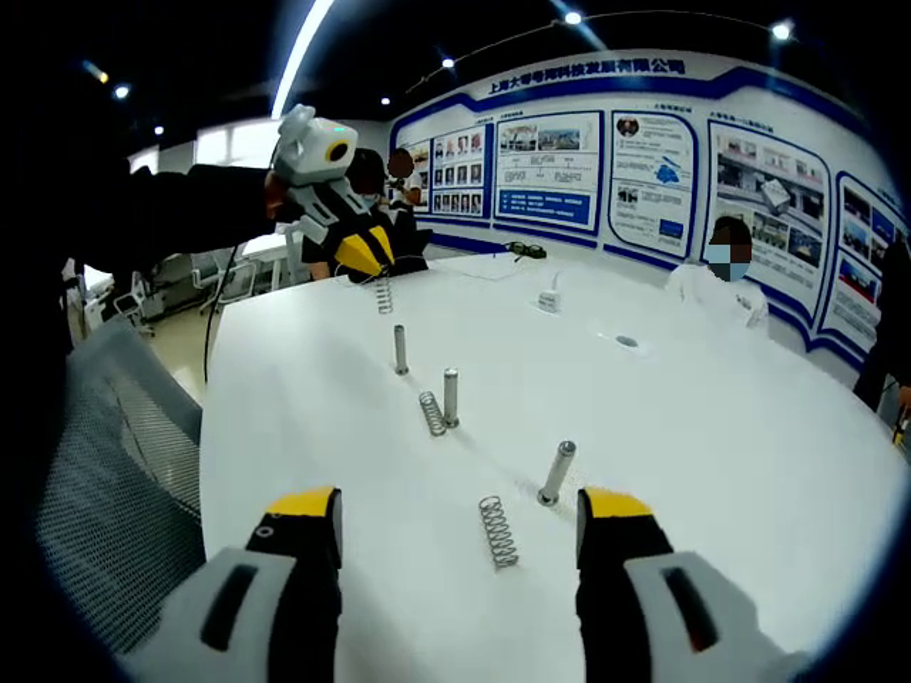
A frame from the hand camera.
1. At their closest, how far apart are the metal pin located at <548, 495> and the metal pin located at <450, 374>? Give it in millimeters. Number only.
101
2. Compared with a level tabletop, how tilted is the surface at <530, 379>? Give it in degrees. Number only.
0
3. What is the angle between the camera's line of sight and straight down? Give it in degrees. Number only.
64
